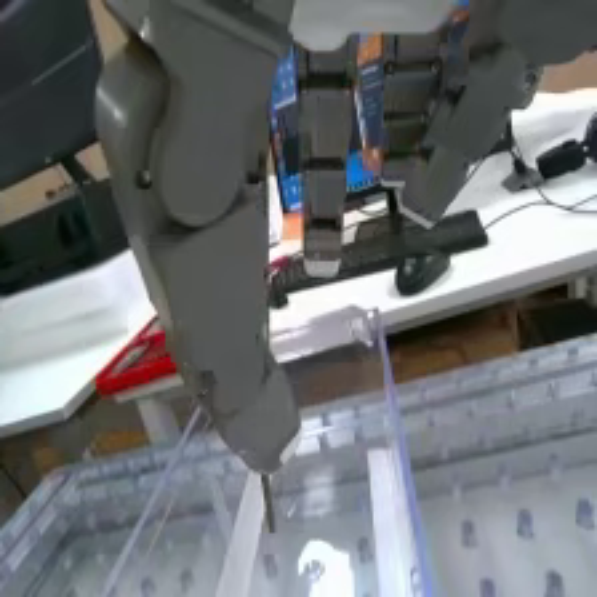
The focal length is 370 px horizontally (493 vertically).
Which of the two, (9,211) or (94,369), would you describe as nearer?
(94,369)

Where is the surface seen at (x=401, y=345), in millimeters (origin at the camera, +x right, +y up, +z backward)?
(496, -182, -1838)

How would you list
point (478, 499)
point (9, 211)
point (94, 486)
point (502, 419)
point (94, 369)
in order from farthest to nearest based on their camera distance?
point (9, 211), point (94, 369), point (94, 486), point (502, 419), point (478, 499)

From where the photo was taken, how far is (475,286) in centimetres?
52.6

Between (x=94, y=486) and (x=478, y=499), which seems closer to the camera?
(x=478, y=499)

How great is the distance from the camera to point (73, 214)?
2.843 feet

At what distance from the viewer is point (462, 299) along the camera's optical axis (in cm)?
53.1

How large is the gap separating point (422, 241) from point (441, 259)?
0.13 m

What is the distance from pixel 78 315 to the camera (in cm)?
89.4

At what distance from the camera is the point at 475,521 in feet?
0.59

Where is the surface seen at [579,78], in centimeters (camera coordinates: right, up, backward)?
(156.7, 93.2, -205.1)

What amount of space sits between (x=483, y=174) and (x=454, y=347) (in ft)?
2.69

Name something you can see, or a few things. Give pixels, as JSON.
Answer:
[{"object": "clear container", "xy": [398, 459]}]

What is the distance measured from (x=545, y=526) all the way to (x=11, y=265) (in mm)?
1162

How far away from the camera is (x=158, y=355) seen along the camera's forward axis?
2.147 ft

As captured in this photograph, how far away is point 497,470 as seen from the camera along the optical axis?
0.20m

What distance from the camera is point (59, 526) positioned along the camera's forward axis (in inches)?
10.85

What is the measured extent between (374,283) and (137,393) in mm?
430
